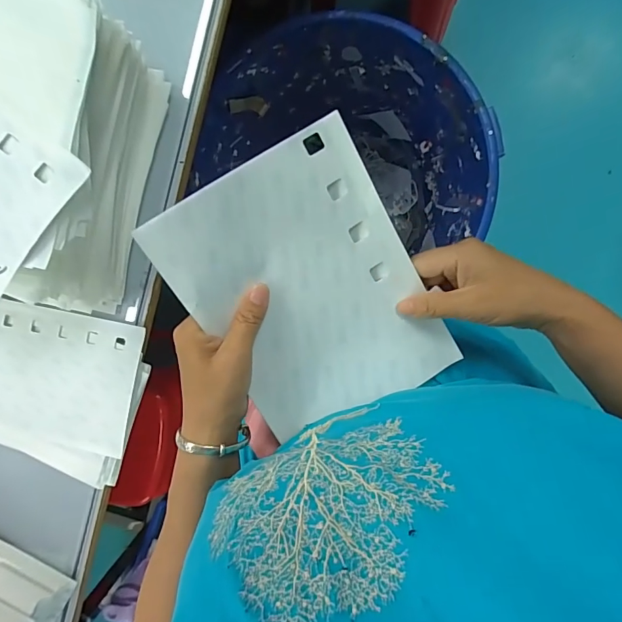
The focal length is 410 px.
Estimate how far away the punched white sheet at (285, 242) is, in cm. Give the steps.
Endpoints: (231, 171), (367, 404)
Actual size ≈ 21.3 cm
Apparent size = √((367 - 231)² + (404 - 171)²) = 270 px
Depth = focal length × actual size / apparent size = 410 × 21.3 / 270 = 32.3 cm
